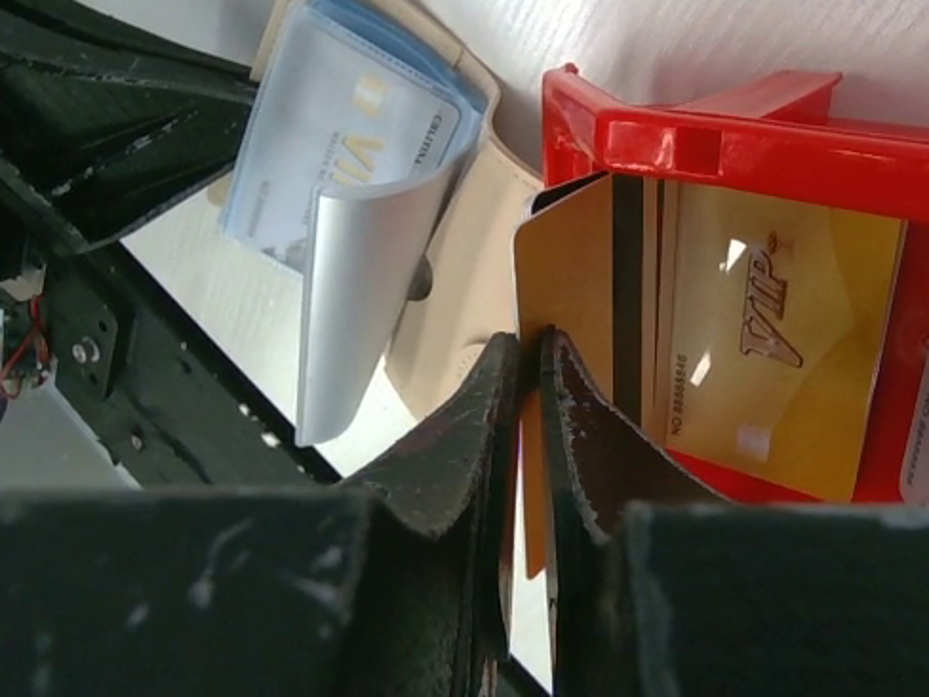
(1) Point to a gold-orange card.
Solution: (581, 261)
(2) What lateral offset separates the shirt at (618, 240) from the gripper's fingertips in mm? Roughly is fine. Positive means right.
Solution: not visible
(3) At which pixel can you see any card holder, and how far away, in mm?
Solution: (459, 286), 244 mm
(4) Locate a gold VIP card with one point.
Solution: (781, 336)
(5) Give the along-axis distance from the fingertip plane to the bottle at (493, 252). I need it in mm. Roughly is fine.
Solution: not in frame
